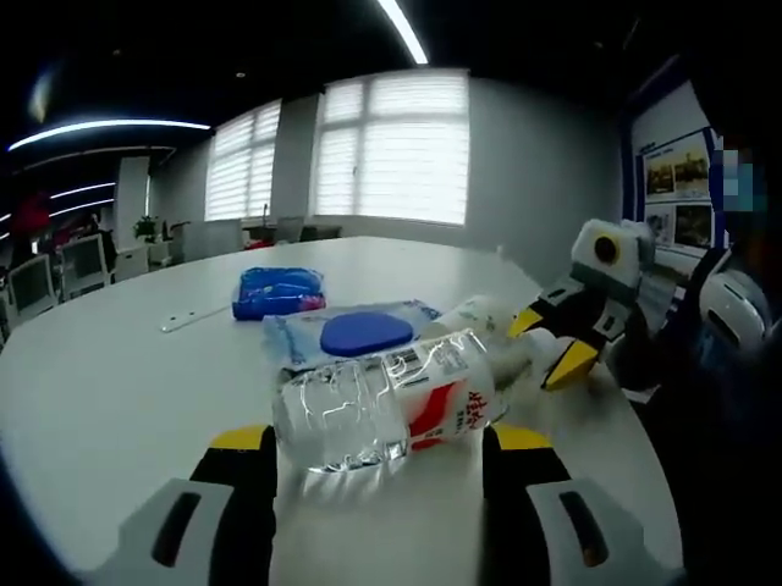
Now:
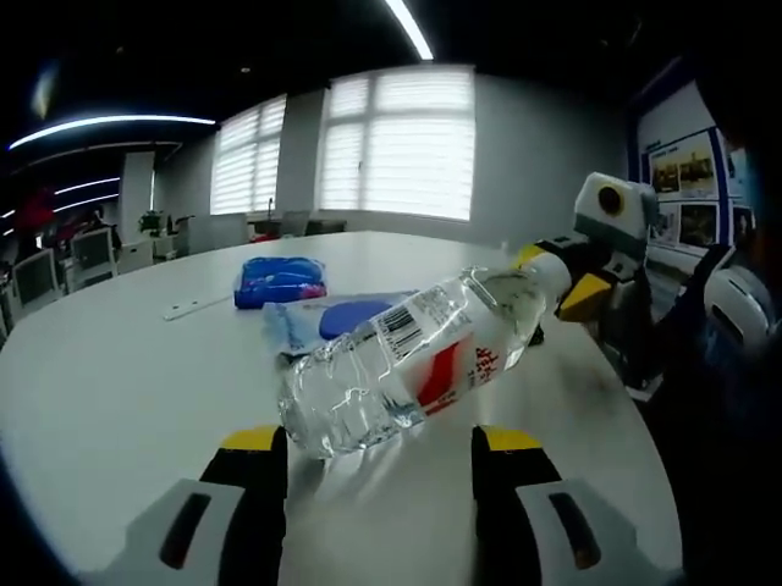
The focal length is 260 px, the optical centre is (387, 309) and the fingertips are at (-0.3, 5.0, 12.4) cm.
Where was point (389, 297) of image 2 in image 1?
[388, 307]
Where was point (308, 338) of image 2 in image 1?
[309, 352]
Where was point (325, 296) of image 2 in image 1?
[324, 307]
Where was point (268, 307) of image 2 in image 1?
[267, 319]
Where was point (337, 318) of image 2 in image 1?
[338, 330]
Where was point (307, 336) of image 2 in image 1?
[308, 350]
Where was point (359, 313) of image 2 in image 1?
[360, 327]
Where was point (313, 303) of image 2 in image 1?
[313, 315]
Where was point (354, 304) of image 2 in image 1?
[354, 316]
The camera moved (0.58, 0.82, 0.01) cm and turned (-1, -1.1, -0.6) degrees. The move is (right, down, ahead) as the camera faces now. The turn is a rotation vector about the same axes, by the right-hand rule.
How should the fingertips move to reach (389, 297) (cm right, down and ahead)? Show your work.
Match in image 1: (388, 307)
Lens distortion: small
With the camera's turn undone = (388, 307) rotated by (1, 1.1, 0.6) degrees = (393, 302)
Disparity in y = 302 - 297 = 5 px, too small to triangulate
Depth ≈ 34.4 cm
Right of the camera = (x - centre x) × depth / focal length = (389 - 387) × 34.4 / 260 = 0.3 cm
Down from the camera = (y - centre y) × depth / focal length = (297 - 309) × 34.4 / 260 = -1.6 cm
From the fingertips = (right, down, depth) - fingertips = (0.3, -1.6, 34.4) - (-0.3, 5.0, 12.4) = (0.6, -6.6, 22.0) cm
Would the fingertips close on that exact spot? no
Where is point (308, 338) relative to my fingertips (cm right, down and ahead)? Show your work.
Match in image 1: (309, 352)
Lens distortion: small
With the camera's turn undone = (309, 352) rotated by (1, 1.1, 0.6) degrees = (314, 346)
Disparity in y = 346 - 338 = 8 px, too small to triangulate
Depth ≈ 23.9 cm
Right of the camera ≈ -7.5 cm
Down from the camera ≈ 2.8 cm
From the fingertips = (right, down, depth) - fingertips = (-7.5, 2.8, 23.9) - (-0.3, 5.0, 12.4) = (-7.2, -2.2, 11.5) cm
Would the fingertips close on that exact spot? no
